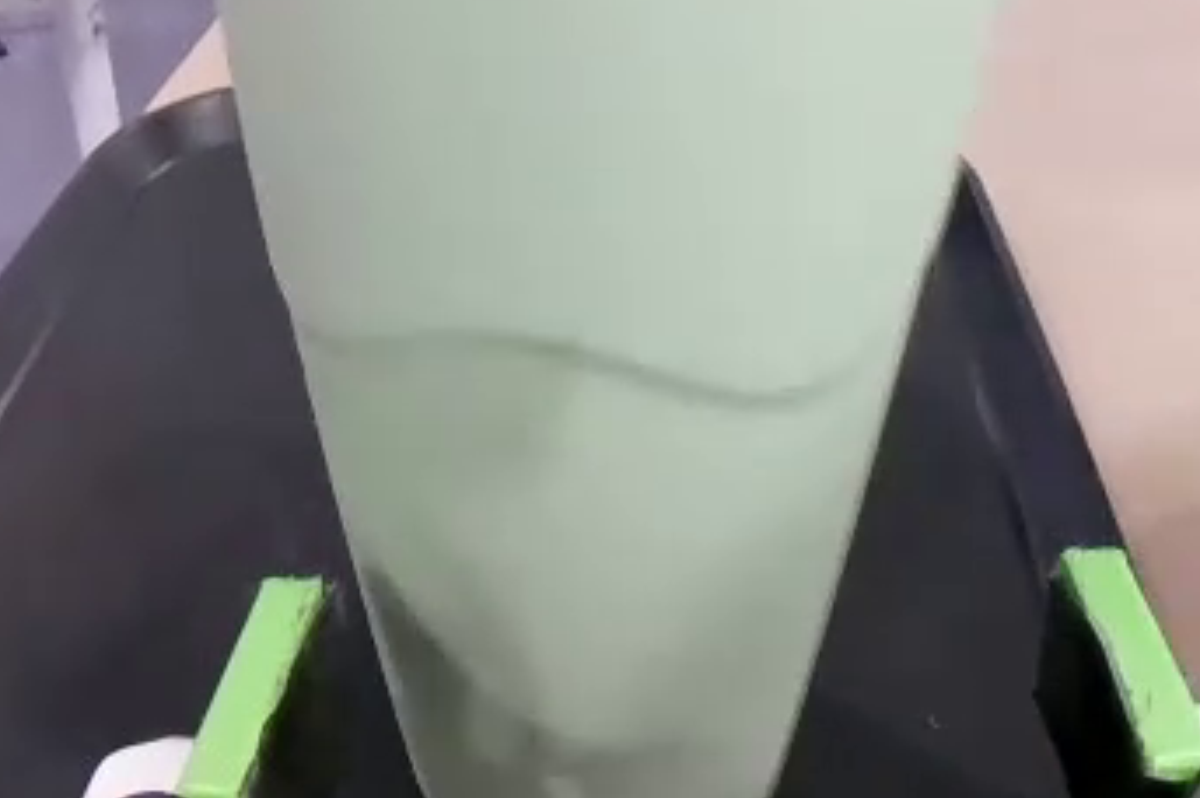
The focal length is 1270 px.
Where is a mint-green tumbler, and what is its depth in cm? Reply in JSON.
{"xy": [606, 12], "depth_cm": 9.4}
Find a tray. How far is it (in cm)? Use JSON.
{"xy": [22, 607], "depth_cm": 22.4}
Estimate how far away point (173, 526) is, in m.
0.248
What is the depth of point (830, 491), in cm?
14.5
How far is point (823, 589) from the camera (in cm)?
16.2
